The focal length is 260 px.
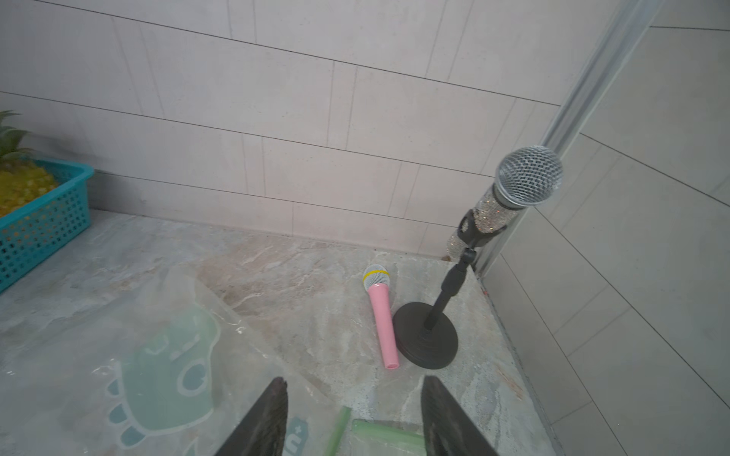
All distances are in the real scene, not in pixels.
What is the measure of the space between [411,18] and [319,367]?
0.495 m

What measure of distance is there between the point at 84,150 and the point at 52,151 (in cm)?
5.7

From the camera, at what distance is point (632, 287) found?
0.983ft

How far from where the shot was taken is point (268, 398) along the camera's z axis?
8.1 centimetres

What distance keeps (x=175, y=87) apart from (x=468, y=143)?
1.699 ft

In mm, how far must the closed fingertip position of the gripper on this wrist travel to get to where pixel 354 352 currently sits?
332

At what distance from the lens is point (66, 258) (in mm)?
454

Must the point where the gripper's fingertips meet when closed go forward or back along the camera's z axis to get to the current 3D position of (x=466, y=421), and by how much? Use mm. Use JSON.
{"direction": "back", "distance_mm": 25}

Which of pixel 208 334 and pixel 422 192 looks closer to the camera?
pixel 208 334

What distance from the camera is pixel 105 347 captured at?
14.09 inches

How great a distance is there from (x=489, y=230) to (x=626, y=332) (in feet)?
0.628

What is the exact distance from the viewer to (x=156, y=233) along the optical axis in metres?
0.527

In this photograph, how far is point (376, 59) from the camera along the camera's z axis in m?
0.400

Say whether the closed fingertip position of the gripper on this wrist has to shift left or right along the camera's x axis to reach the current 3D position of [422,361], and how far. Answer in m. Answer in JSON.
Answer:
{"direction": "right", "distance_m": 0.108}

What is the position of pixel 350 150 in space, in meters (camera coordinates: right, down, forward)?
(-0.007, -0.163, 0.490)

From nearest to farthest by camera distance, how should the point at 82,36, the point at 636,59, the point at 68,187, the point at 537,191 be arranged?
the point at 537,191 → the point at 636,59 → the point at 82,36 → the point at 68,187

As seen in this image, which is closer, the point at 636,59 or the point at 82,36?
the point at 636,59

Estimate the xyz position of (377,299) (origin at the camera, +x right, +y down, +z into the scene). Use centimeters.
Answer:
(4.1, 9.6, 45.6)

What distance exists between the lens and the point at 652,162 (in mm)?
294

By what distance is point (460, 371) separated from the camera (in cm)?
41.5

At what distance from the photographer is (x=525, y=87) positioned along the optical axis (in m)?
0.427

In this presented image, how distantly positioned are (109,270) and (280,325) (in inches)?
12.68

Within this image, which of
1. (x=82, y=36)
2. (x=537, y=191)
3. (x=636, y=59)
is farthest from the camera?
(x=82, y=36)

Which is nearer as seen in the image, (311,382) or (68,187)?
(311,382)

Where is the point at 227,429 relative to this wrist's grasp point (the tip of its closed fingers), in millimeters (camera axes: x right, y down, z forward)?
(-155, 163, 216)

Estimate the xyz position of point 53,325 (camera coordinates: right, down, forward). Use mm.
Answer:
(-437, 112, 371)

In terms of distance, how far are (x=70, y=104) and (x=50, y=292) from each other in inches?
11.44
